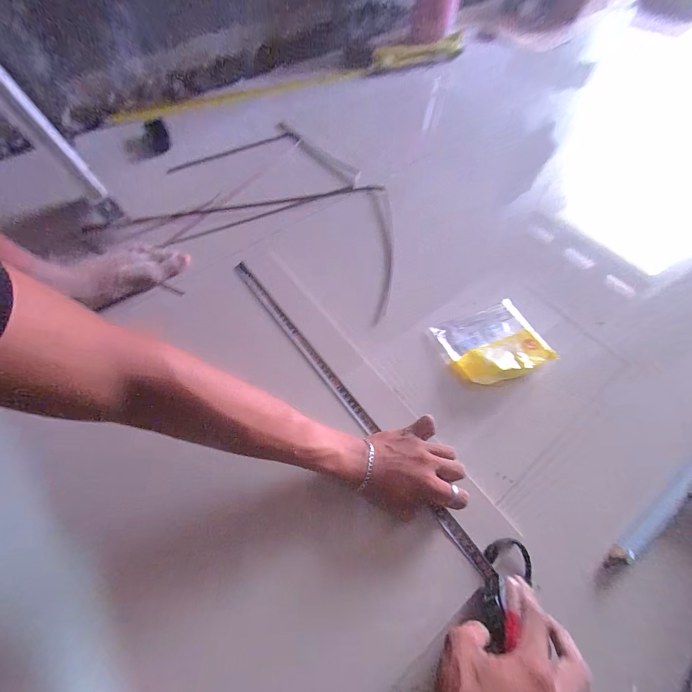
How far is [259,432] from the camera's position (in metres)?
0.292

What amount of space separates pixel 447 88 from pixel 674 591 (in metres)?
1.359

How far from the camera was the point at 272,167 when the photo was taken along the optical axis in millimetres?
716

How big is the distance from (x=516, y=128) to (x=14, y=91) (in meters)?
1.596

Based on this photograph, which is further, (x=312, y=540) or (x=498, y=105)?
(x=498, y=105)

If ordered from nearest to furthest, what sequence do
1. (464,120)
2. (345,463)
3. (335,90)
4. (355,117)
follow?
(345,463), (335,90), (355,117), (464,120)

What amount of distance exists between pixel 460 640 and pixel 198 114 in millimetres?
1082

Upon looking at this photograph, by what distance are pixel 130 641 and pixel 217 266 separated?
543mm

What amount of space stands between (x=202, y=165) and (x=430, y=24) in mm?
1081

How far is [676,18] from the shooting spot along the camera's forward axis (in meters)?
1.169

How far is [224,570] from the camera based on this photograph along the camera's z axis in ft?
1.364

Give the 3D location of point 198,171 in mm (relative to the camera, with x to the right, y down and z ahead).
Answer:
(-345, -408, 701)

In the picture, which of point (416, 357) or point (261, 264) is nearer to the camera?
point (416, 357)

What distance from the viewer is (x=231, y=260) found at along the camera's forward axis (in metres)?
0.570

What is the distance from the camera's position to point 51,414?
0.708 feet

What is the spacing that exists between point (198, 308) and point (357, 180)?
0.435 m

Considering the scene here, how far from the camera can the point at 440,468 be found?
0.360 meters

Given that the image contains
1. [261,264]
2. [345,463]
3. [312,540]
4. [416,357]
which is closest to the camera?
[345,463]

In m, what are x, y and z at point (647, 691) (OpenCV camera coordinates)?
(0.323, 0.370, 0.321)

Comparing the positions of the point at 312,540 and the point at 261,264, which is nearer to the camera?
the point at 312,540

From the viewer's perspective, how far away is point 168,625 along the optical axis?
37.5cm

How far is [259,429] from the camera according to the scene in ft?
0.955

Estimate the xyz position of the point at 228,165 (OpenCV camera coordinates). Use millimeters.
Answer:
(-275, -425, 703)
